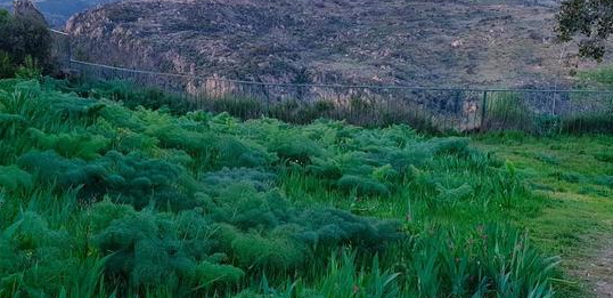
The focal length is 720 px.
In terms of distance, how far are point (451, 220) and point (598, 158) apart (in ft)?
29.5

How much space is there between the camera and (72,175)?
5.44 meters

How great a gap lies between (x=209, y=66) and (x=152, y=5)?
15.9 meters

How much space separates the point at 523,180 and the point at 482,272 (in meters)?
5.17

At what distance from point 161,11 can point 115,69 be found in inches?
929

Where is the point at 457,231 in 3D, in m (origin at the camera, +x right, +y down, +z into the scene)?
(1.17, 0.64, 5.66)

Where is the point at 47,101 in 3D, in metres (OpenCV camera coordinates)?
(-2.94, -0.54, 8.07)

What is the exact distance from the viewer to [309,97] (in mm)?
19043

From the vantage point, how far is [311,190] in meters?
7.52

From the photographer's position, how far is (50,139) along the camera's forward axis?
6.19 m

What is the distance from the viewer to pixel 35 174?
542 cm

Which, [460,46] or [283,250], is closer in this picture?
[283,250]

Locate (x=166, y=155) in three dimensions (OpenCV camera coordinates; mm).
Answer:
(-1421, 70, 7289)

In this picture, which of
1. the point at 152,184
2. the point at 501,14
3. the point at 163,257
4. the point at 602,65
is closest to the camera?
the point at 163,257

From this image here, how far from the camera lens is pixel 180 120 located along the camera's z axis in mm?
10888

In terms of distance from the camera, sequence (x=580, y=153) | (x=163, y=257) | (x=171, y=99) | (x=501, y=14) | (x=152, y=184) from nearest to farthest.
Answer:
(x=163, y=257), (x=152, y=184), (x=580, y=153), (x=171, y=99), (x=501, y=14)

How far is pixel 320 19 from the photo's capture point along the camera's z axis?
46721 mm

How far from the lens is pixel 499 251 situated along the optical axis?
4.87m

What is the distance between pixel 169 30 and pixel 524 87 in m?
19.5

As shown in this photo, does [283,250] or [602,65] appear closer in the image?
[283,250]

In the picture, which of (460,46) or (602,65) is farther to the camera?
(460,46)

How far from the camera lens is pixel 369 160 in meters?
8.91

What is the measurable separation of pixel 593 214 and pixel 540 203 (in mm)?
655
